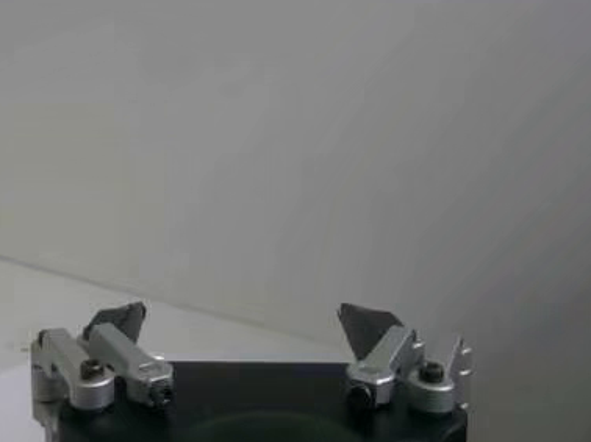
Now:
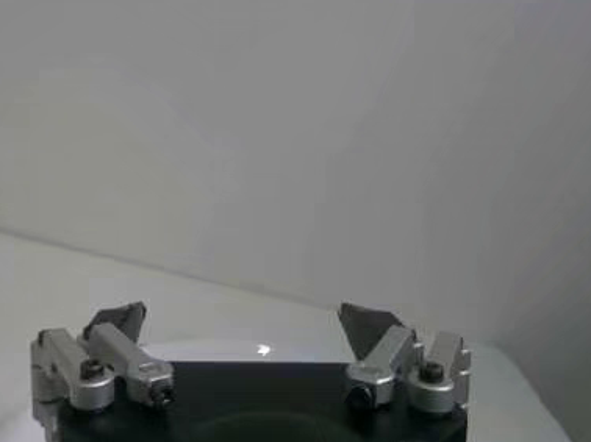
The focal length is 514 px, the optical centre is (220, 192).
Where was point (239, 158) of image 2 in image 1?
[167, 172]
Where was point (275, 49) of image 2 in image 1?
[203, 69]
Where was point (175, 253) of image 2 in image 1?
[103, 262]
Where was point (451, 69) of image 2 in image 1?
[363, 96]
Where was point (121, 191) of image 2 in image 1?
[51, 200]
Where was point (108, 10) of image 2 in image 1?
[43, 23]
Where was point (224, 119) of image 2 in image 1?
[153, 134]
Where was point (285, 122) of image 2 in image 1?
[211, 139]
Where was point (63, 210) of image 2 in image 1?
out of view
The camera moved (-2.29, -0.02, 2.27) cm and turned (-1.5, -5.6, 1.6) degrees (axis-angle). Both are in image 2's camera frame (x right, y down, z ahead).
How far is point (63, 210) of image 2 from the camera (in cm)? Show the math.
In image 1: out of view, so can't triangulate
Depth ≈ 56.0 cm
